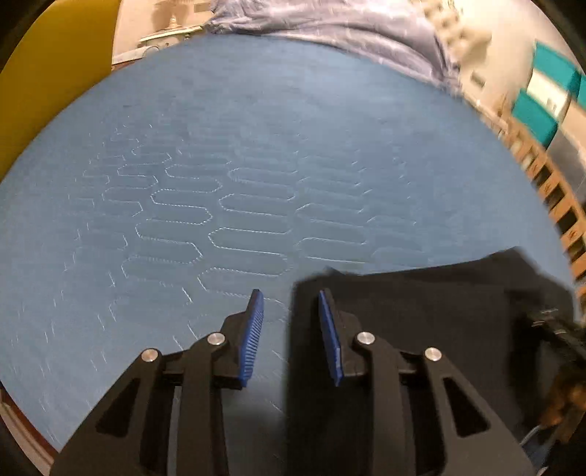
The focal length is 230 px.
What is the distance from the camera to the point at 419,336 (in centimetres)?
13.0

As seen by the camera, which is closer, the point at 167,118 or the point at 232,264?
the point at 232,264

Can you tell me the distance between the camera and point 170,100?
265 mm

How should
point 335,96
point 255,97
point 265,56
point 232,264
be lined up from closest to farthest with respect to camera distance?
point 232,264 < point 255,97 < point 335,96 < point 265,56

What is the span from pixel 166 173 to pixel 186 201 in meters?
0.046

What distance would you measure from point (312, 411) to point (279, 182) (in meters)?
0.176

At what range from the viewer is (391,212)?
0.201 metres

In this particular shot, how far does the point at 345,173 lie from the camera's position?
21.9 cm

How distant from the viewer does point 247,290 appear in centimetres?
14.1

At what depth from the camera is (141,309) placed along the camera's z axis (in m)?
0.120

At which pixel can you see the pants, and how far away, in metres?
(421, 322), 0.136 metres

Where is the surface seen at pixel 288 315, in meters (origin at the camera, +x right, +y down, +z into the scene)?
(-0.002, 0.046, 0.136)

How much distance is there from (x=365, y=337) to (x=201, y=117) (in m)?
0.293

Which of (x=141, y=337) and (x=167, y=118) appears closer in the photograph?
(x=141, y=337)

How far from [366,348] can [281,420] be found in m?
0.069

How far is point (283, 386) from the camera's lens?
0.105m

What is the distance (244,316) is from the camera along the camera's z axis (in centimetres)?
9.3

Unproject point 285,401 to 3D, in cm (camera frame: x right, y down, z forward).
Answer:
(-0.4, 8.5, 9.9)
